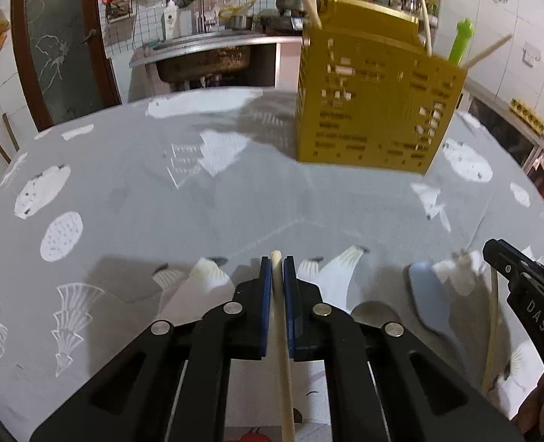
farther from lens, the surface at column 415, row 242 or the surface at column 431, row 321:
The surface at column 415, row 242.
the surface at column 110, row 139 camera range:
23.9 centimetres.
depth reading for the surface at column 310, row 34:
12.6 centimetres.
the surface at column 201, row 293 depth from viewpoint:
13.7 centimetres.
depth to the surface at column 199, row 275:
14.4 centimetres.
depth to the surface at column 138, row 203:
17.7 centimetres.
